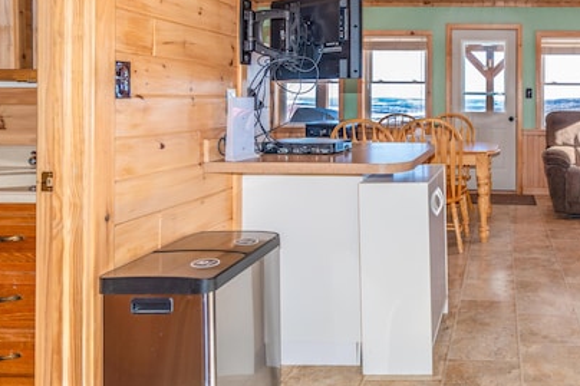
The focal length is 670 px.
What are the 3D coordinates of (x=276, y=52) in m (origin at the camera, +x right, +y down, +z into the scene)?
(-0.05, -0.56, 2.65)

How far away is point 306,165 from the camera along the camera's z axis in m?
2.29

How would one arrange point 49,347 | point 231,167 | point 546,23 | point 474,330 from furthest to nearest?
point 546,23
point 474,330
point 231,167
point 49,347

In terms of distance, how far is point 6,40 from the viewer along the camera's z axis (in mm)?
2723

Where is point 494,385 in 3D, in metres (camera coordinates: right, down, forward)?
(0.76, 0.72, 2.44)

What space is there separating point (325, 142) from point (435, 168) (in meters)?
0.60

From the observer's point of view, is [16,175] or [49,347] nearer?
[49,347]

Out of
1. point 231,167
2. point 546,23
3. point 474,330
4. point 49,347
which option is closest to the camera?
point 49,347

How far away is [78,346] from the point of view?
1.74m

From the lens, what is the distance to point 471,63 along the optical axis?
27.0 feet

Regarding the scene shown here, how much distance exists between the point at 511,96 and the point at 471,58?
0.70m

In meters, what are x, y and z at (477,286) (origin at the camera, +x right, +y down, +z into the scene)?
(1.09, 0.55, 3.82)

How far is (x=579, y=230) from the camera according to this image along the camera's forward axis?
18.0 ft

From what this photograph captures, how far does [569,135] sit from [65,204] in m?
5.90

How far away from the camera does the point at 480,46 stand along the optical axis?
819 centimetres

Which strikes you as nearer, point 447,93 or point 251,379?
point 251,379

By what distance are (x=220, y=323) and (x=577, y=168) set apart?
203 inches

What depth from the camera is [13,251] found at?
6.55 ft

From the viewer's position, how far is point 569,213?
606cm

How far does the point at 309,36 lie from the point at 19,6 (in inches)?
45.1

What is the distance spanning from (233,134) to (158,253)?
0.58 metres

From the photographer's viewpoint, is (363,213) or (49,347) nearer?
(49,347)

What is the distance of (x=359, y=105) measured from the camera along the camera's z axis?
8513 millimetres
